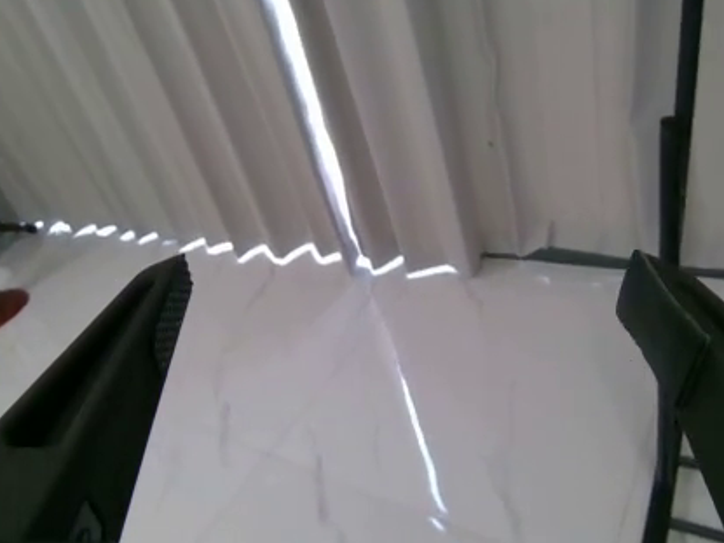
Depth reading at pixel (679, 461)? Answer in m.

1.08 meters

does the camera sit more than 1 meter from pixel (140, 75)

yes

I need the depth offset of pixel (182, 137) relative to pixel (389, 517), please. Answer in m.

0.91 meters

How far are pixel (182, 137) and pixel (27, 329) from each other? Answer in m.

1.01 meters

